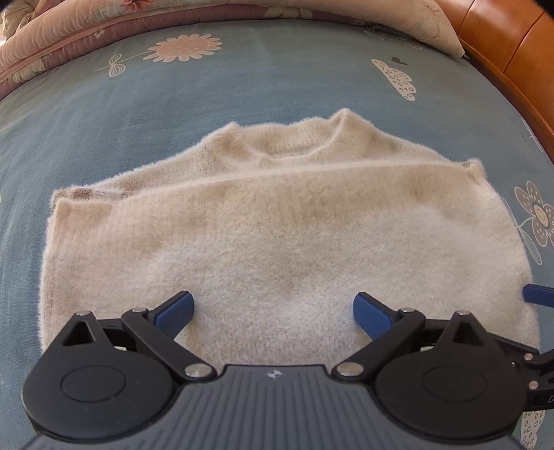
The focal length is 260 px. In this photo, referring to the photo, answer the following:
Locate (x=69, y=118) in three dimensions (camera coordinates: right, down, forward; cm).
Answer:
(-30.3, -17.1, 26.4)

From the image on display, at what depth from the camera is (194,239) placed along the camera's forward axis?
0.169 m

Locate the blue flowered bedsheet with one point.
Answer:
(242,79)

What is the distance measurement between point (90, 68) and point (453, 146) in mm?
667

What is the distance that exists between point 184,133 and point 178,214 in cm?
12.8

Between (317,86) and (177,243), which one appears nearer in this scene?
(177,243)

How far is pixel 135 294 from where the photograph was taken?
151 mm

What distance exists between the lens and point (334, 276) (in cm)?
16.1

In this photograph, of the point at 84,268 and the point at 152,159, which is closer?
the point at 84,268

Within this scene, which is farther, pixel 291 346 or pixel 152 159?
pixel 152 159

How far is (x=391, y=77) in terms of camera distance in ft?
1.161

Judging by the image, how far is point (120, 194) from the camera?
0.193 metres

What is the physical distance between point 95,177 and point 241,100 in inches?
7.56

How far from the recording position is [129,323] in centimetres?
8.0

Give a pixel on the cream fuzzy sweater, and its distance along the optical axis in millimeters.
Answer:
(277, 225), 174 millimeters

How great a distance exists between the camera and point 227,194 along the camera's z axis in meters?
0.183

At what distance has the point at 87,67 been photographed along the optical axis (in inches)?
13.61

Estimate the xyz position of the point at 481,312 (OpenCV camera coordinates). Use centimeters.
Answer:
(16.4, 6.2, 15.0)

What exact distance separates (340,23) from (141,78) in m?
0.525
